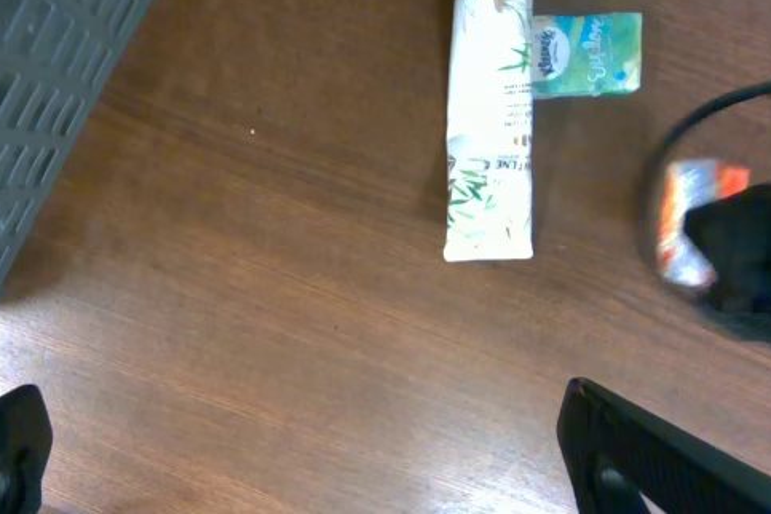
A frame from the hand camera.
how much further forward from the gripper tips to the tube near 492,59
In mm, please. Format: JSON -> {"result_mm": 273}
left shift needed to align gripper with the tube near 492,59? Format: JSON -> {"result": false}
